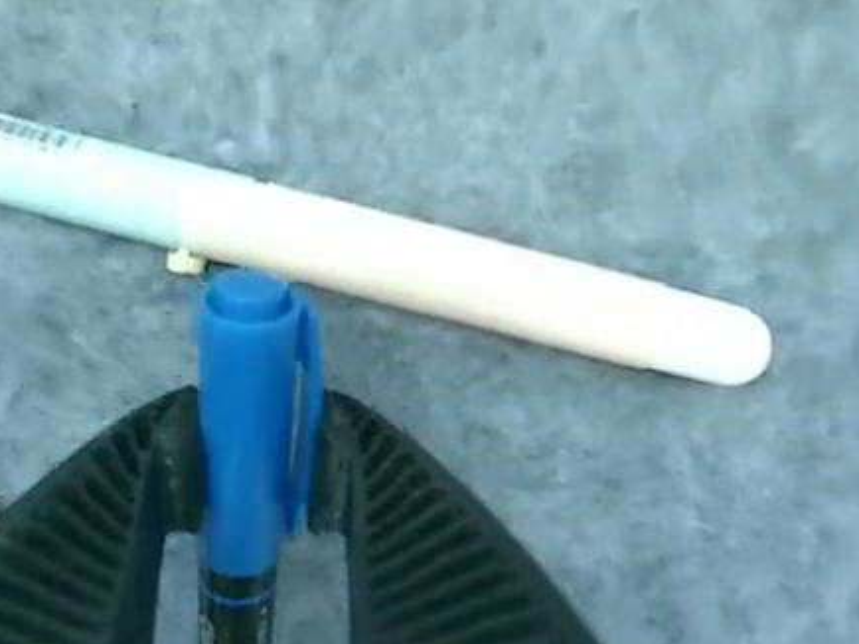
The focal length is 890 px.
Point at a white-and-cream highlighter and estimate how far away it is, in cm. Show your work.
Pixel: (235, 222)
Opposite edges: (239, 264), (260, 182)
Size in pixels = sqrt((260 - 239)^2 + (264 - 182)^2) = 85 px
Real size ≈ 1.2 cm
Depth = focal length * real size / size in pixels = 890 * 1.2 / 85 = 12.6 cm
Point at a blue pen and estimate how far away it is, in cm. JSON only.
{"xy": [249, 352], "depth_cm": 10.8}
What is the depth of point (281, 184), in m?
0.125
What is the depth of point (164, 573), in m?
0.147
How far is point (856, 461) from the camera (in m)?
0.128
